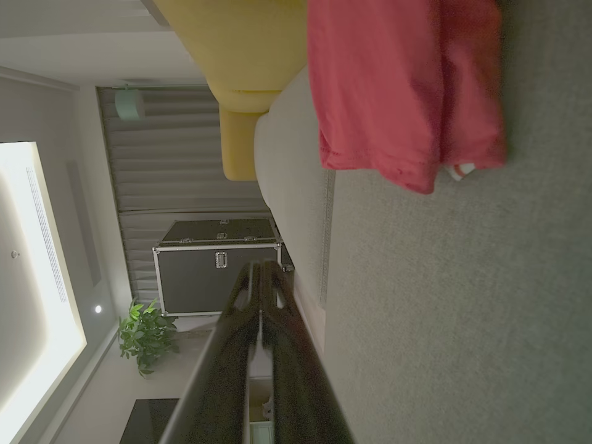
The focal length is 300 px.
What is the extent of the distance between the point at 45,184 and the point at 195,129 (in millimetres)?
1611

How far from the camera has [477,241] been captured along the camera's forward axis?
15.7cm

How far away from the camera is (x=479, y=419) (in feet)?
0.494

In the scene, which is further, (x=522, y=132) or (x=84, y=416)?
(x=84, y=416)

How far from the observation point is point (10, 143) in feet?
7.225

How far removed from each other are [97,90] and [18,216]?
161.5 cm

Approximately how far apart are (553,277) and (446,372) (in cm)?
8.1

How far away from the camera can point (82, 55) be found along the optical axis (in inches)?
74.18

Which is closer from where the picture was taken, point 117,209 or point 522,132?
point 522,132

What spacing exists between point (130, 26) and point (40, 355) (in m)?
2.934

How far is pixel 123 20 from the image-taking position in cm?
146.8

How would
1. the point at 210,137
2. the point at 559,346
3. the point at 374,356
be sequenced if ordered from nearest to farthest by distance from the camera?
the point at 559,346 → the point at 374,356 → the point at 210,137

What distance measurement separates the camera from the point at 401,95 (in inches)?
6.44

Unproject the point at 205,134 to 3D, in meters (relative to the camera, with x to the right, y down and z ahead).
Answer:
(-1.037, -1.000, 3.466)

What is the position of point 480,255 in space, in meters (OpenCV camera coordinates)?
(0.088, 0.016, 0.155)

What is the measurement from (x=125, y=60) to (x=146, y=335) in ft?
8.621

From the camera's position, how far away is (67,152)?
2984 millimetres

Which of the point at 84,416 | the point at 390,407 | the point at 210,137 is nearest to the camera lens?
the point at 390,407

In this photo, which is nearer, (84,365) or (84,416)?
(84,416)

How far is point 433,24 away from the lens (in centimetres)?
14.1

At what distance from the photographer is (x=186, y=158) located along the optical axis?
349.4 cm

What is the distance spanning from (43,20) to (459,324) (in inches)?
83.57

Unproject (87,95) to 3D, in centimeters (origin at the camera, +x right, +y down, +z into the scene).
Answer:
(-224.6, -137.8, 311.3)
